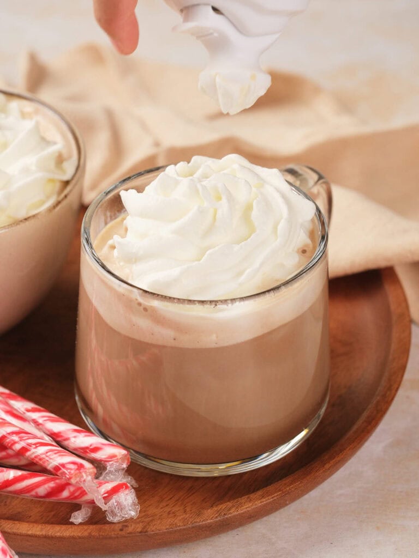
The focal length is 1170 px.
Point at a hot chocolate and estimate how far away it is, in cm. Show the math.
Position in the image: (204, 343)
Edge pixels: (76, 388), (327, 298)
Size in the image = √((327 − 76)² + (388 − 298)²) = 267 px
Physical size ≈ 8.9 cm
Depth = focal length × physical size ÷ size in the image = 1170 × 8.9 ÷ 267 = 39.0 cm
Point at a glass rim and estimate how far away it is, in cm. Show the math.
Position in the image: (195, 302)
Edge pixels: (81, 236), (319, 261)
Size in the image = √((319 − 81)² + (261 − 236)²) = 239 px
Physical size ≈ 8.0 cm
Depth = focal length × physical size ÷ size in the image = 1170 × 8.0 ÷ 239 = 39.2 cm
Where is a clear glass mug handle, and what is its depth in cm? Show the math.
Position in the image: (311, 186)
Edge pixels: (289, 164), (331, 213)
Size in the image = √((331 − 289)² + (213 − 164)²) = 65 px
Physical size ≈ 2.6 cm
Depth = focal length × physical size ÷ size in the image = 1170 × 2.6 ÷ 65 = 46.8 cm
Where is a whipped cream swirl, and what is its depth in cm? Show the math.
Position in the image: (214, 230)
Edge pixels: (108, 243), (312, 216)
Size in the image = √((312 − 108)² + (243 − 216)²) = 206 px
Physical size ≈ 6.8 cm
Depth = focal length × physical size ÷ size in the image = 1170 × 6.8 ÷ 206 = 38.6 cm
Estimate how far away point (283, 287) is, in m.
0.374
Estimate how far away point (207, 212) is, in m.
0.385
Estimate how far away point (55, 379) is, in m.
0.459
